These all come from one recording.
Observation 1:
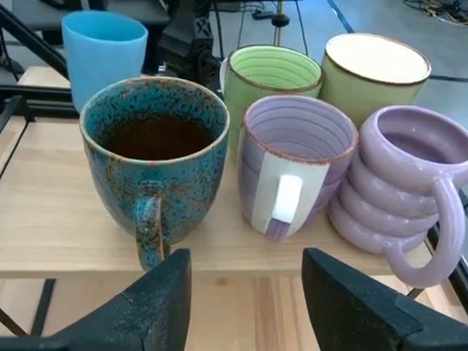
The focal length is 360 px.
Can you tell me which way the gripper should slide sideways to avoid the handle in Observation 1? left
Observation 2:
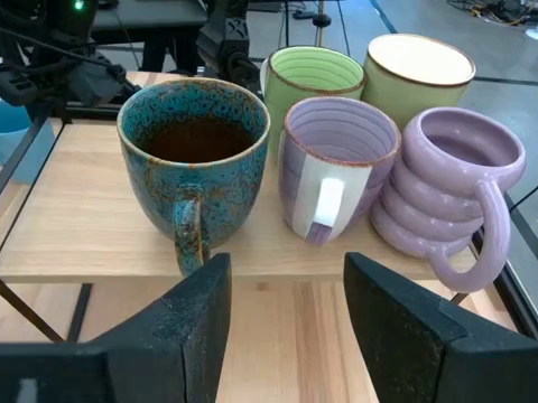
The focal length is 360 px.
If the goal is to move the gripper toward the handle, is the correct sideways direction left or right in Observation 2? right
